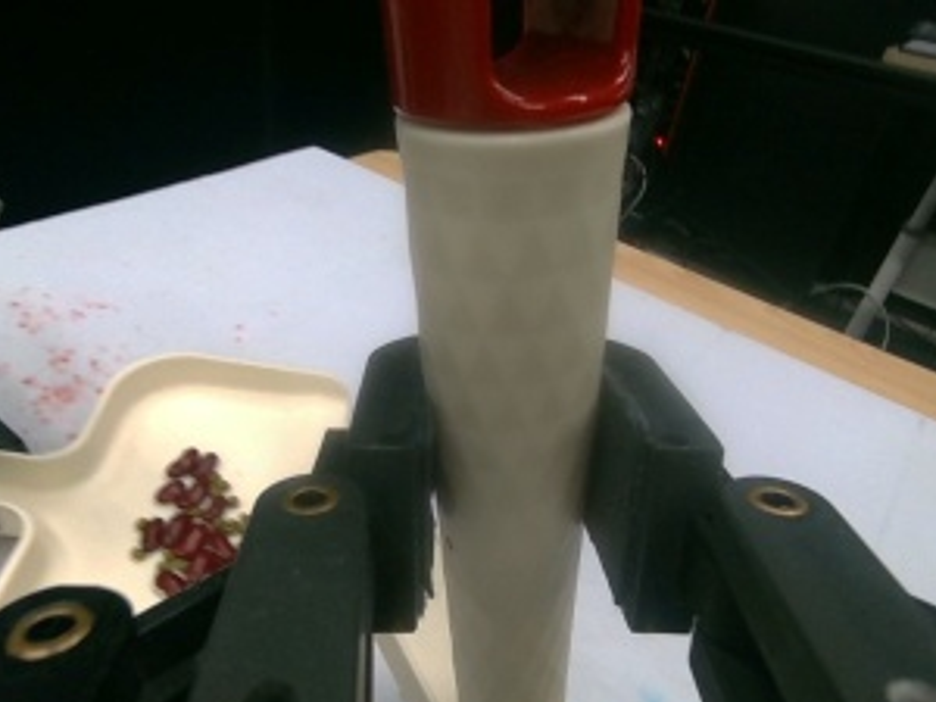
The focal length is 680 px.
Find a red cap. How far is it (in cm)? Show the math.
Location: (563, 79)
Opposite edges: (391, 63), (634, 63)
Span in the image = 634 - 391 = 243 px
Physical span ≈ 2.4 cm
Depth = focal length · physical span / span in the image = 680 · 2.4 / 243 = 6.7 cm
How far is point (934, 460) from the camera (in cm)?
35.6
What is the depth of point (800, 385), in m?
0.398
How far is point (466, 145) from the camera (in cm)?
6.6
